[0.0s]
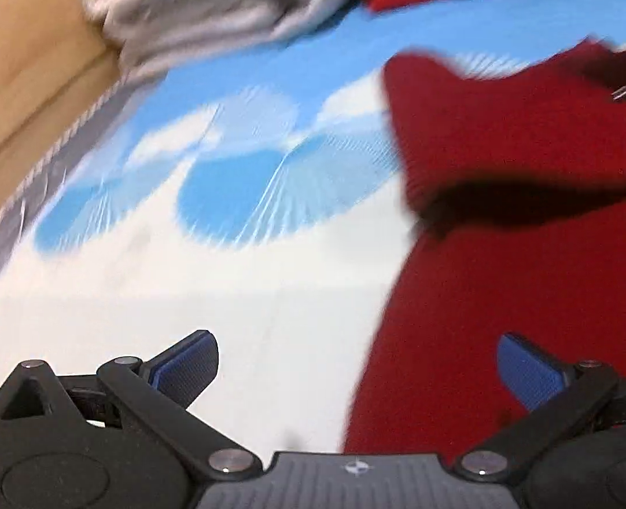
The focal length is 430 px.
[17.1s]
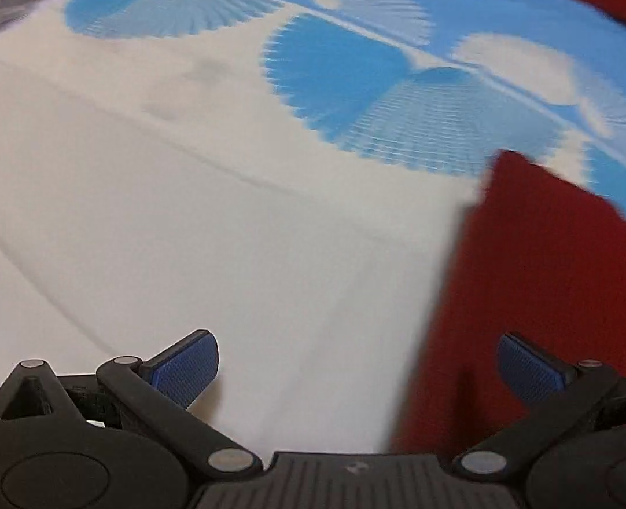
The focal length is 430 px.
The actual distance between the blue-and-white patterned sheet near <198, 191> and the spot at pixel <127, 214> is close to 1.9 inches.
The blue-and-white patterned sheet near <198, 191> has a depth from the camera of 10.4 inches.
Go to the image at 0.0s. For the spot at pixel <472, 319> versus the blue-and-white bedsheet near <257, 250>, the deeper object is the blue-and-white bedsheet near <257, 250>.
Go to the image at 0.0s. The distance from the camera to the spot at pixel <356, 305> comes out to 10.4 inches.
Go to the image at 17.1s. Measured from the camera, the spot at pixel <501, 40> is 15.9 inches away.
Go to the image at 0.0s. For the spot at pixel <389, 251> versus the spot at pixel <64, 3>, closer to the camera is the spot at pixel <389, 251>.
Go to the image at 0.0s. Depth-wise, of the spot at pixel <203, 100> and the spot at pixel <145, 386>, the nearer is the spot at pixel <145, 386>.
